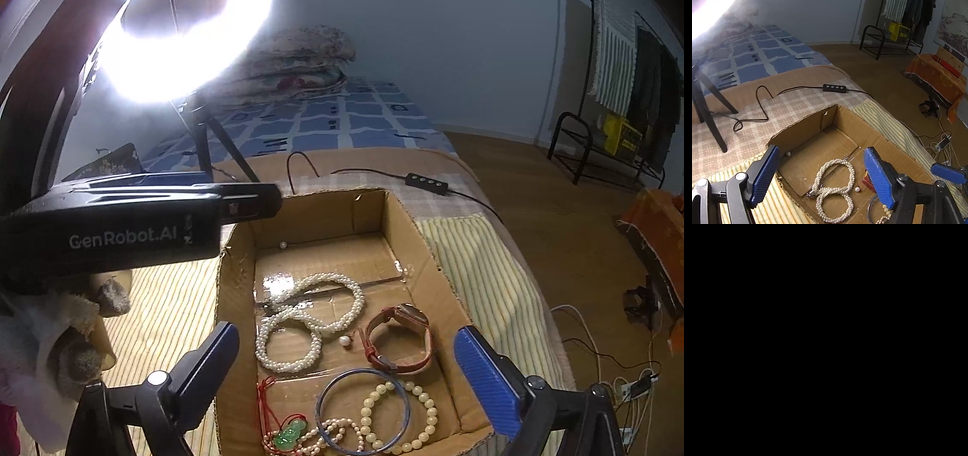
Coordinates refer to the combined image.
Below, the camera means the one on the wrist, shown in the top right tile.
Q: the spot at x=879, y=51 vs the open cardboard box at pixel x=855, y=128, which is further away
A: The spot at x=879, y=51.
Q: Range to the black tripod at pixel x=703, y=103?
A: Roughly 18.2 cm.
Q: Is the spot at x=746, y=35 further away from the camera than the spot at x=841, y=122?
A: Yes.
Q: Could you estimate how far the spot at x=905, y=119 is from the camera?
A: Roughly 91.6 cm.
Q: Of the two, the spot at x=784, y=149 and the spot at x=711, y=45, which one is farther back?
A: The spot at x=711, y=45.
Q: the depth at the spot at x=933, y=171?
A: Roughly 14.7 cm.
